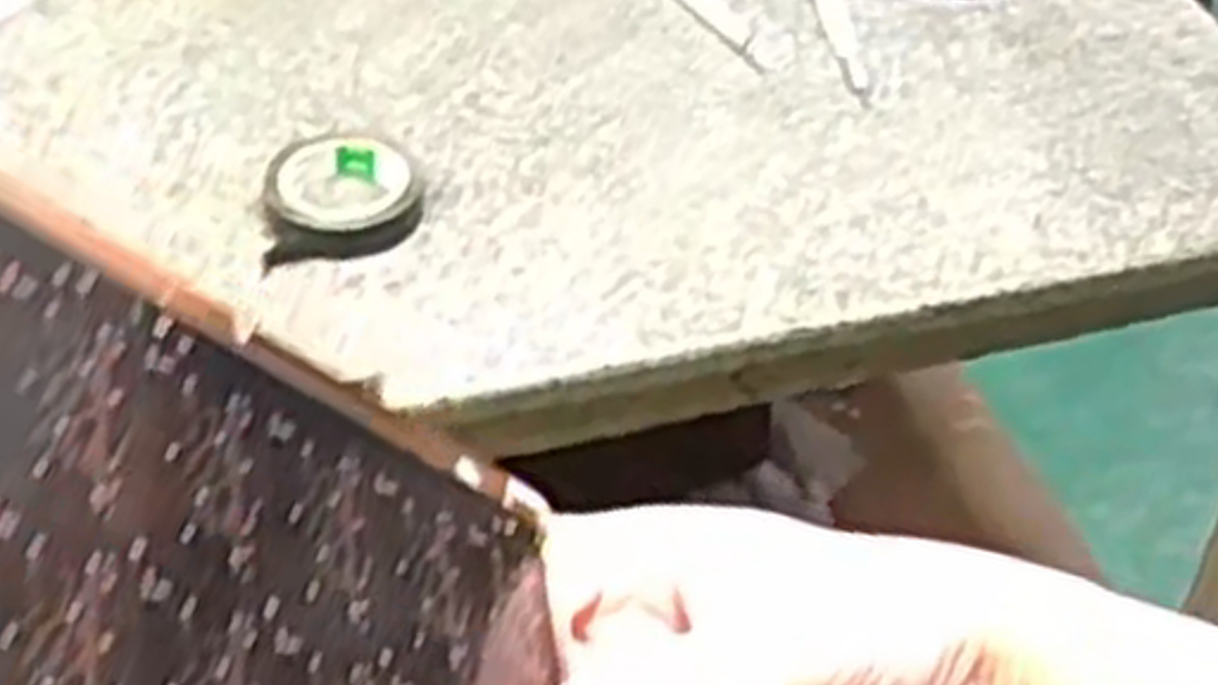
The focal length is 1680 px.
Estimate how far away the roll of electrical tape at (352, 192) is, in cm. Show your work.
Edges: (260, 199), (424, 199)
Real span ≈ 6.8 cm
Apparent span = 424 - 260 = 164 px
Depth = focal length * real span / apparent span = 1680 * 6.8 / 164 = 69.7 cm
